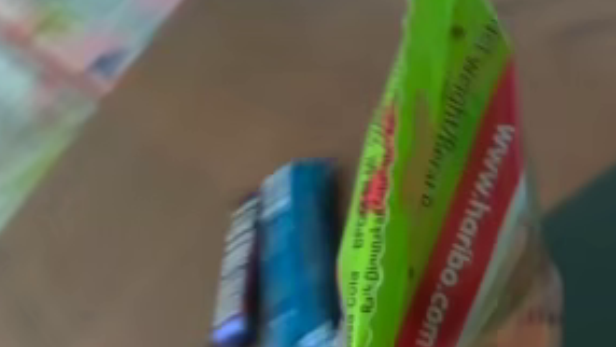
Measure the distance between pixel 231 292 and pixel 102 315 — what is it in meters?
0.211

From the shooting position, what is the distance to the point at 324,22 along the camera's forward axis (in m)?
0.739

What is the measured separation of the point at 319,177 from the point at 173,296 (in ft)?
0.644

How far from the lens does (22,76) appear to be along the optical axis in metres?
1.185

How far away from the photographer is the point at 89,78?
1.232 metres

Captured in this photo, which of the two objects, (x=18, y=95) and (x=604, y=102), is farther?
(x=18, y=95)

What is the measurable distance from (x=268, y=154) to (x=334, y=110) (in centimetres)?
8.1

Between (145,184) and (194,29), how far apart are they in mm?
238

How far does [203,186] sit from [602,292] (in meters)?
0.430

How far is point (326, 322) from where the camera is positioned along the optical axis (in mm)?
494

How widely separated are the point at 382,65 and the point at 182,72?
32.8 cm

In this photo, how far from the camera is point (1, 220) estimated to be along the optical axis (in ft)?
4.089

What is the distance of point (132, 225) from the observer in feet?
2.522

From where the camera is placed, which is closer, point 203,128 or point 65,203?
point 203,128

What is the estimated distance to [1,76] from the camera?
46.07 inches

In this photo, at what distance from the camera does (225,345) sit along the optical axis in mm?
561

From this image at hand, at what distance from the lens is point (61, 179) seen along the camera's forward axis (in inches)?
36.99

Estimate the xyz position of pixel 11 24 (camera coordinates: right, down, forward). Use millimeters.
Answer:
(-469, -235, 1150)

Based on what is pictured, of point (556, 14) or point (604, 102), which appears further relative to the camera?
point (556, 14)

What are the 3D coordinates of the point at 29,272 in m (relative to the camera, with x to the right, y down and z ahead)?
(-0.336, 0.121, 0.863)

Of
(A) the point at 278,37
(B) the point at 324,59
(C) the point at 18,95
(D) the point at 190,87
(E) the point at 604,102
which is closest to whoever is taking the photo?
(E) the point at 604,102

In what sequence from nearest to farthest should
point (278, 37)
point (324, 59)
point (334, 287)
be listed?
1. point (334, 287)
2. point (324, 59)
3. point (278, 37)

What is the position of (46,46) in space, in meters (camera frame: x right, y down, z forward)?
(-0.427, -0.208, 1.183)
